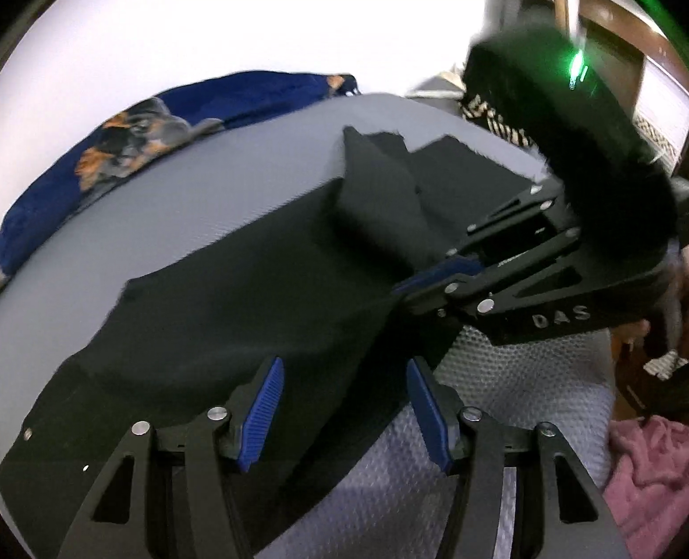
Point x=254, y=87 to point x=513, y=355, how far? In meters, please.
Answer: 0.577 m
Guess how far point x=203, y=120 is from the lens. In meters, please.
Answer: 0.374 m
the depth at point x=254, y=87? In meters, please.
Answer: 0.413 m
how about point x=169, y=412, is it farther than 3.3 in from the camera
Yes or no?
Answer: Yes
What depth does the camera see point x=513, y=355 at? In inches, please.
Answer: 6.9 in
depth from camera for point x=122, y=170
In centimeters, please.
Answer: 32.4 cm
